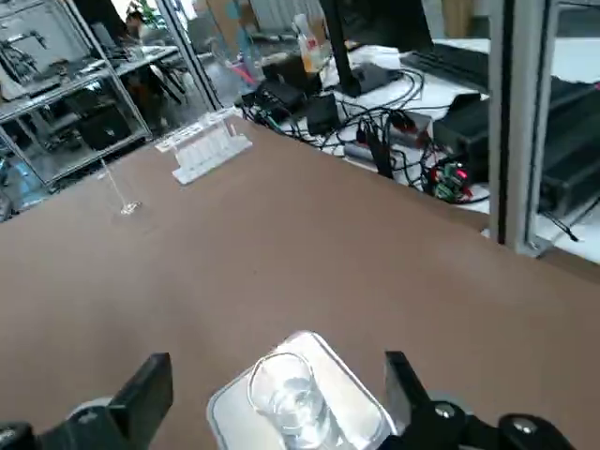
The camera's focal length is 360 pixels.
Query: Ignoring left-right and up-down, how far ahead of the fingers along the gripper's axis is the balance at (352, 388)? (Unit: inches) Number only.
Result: 7.3
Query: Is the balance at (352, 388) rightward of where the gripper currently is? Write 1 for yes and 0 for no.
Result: 1
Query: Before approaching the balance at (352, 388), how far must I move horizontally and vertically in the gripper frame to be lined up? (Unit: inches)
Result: 2.3 to the right / 5.0 down
